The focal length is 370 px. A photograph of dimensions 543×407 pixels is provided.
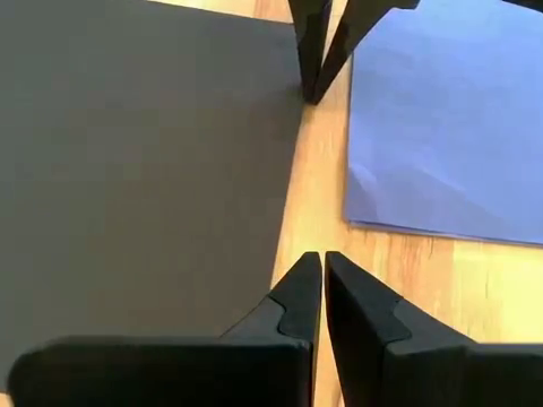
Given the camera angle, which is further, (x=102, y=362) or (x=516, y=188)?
(x=516, y=188)

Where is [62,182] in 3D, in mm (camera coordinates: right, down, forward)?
(-113, -11, 203)

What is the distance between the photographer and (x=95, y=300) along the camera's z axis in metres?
0.186

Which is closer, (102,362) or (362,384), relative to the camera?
(102,362)

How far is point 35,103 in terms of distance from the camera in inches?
8.53

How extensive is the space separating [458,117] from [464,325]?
121 millimetres

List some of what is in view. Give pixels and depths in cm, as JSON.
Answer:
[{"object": "black sheet", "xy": [105, 170], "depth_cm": 20.5}, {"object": "narrow bare wood strip", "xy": [313, 193], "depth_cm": 20.2}]

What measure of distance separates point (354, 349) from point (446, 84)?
203 mm

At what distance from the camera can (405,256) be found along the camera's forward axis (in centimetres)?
19.3

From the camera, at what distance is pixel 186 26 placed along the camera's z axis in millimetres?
232

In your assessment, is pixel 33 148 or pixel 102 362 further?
pixel 33 148

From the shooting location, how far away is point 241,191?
20.2 centimetres

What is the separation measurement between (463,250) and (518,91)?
11.2 cm

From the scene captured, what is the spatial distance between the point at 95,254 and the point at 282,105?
5.16 inches

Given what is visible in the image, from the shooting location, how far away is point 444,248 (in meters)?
0.194

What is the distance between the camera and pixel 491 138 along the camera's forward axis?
0.696 ft

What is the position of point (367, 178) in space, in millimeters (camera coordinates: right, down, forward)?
(54, -14, 205)

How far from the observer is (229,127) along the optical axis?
0.213 metres
